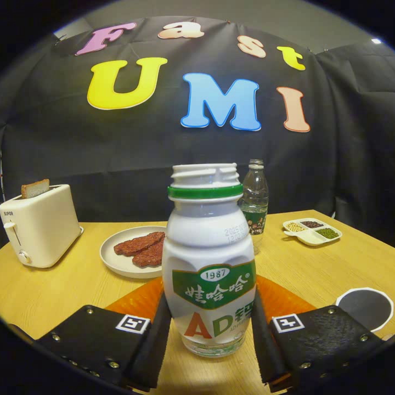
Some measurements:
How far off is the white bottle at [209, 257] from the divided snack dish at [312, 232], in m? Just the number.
0.423

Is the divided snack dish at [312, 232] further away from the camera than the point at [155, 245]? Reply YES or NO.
YES

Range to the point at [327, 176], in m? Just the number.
0.785

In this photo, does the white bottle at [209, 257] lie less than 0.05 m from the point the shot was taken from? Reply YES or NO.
NO

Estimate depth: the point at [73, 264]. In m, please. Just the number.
0.267

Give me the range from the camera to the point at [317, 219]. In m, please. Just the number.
0.453

